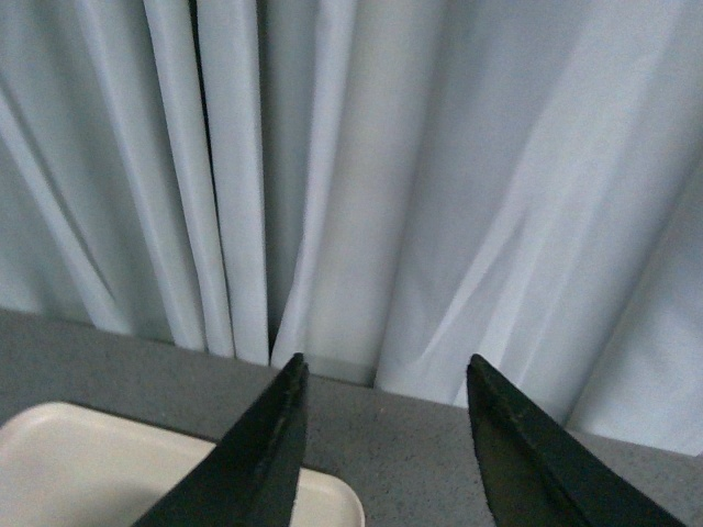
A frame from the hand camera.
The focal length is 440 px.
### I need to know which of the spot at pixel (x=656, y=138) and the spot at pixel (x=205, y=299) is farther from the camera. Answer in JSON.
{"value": "spot at pixel (x=205, y=299)"}

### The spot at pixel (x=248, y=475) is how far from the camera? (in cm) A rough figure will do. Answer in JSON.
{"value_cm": 6}

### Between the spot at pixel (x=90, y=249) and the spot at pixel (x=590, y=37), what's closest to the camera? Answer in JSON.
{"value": "spot at pixel (x=590, y=37)"}

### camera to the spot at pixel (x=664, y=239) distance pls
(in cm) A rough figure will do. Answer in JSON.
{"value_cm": 28}

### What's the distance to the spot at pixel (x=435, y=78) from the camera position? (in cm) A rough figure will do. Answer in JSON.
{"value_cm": 25}

